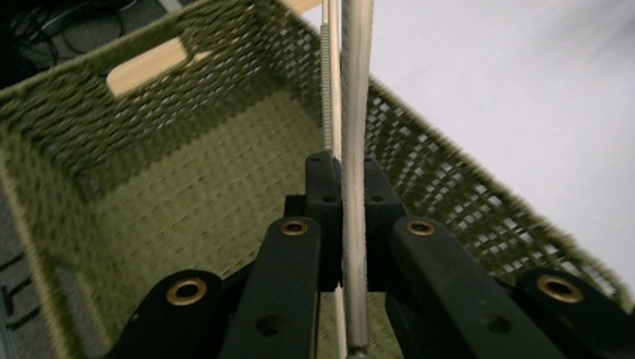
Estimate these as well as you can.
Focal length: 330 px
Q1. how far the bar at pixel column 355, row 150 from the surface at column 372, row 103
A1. 20.0 cm.

